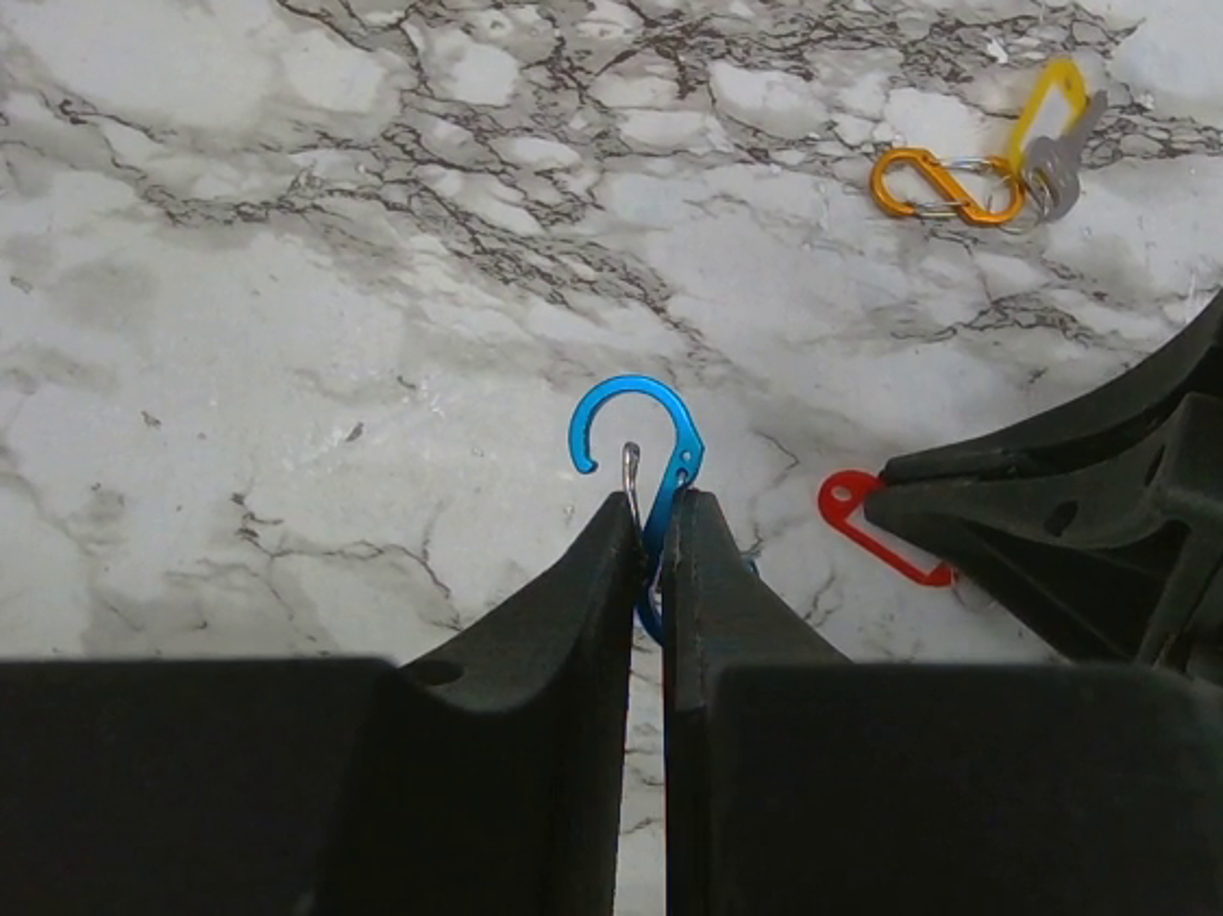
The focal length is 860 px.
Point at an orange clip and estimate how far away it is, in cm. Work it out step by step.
Location: (958, 203)
Endpoints: (944, 217), (950, 162)
Apparent size = √((950 - 944)² + (217 - 162)²) = 55 px
True size ≈ 1.9 cm
Distance from the camera = focal length × true size / apparent size = 860 × 1.9 / 55 = 29.7 cm
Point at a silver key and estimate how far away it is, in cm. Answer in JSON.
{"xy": [1049, 175], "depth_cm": 27.6}
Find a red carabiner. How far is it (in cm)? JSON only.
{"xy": [847, 490], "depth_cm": 25.5}
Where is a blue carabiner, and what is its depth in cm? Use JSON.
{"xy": [682, 468], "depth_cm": 14.5}
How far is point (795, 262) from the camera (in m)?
0.267
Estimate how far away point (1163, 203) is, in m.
0.287
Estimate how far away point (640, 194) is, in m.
0.265
